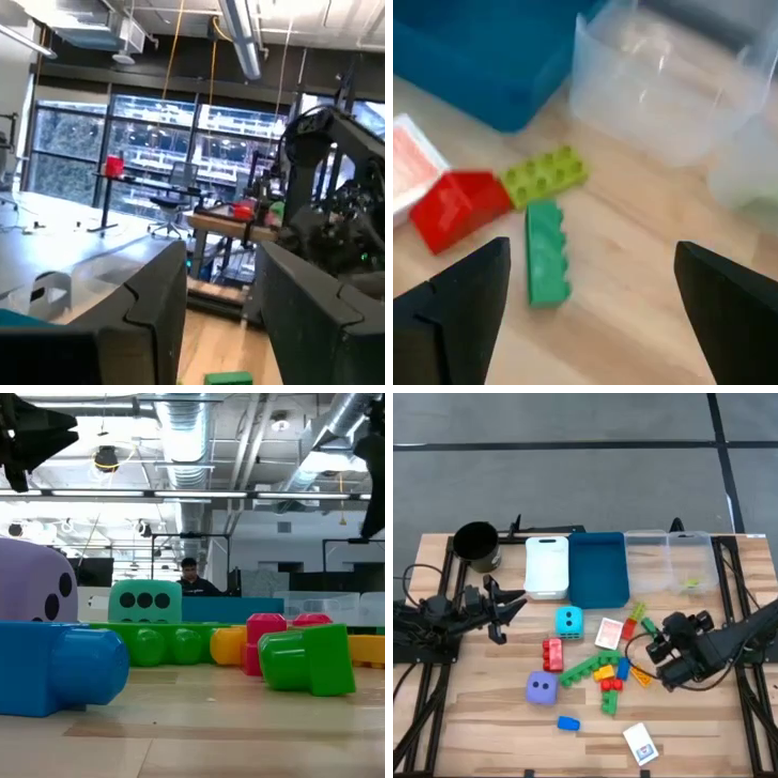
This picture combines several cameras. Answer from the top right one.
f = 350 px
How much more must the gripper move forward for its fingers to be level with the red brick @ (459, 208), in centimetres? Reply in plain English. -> To be level with the red brick @ (459, 208), the gripper must still advance 10.3 centimetres.
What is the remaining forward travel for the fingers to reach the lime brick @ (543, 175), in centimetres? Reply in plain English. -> Only counting the approach direction, the lime brick @ (543, 175) is forward of the fingertip plane by 15.4 centimetres.
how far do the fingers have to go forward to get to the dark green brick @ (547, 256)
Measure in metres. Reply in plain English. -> For the fingertips to be even with the dark green brick @ (547, 256), the arm must advance 0.088 metres.
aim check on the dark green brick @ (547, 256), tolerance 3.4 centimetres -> no
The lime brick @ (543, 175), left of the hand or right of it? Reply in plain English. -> The lateral correction needed for the lime brick @ (543, 175) is to the left.
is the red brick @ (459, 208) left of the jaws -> yes
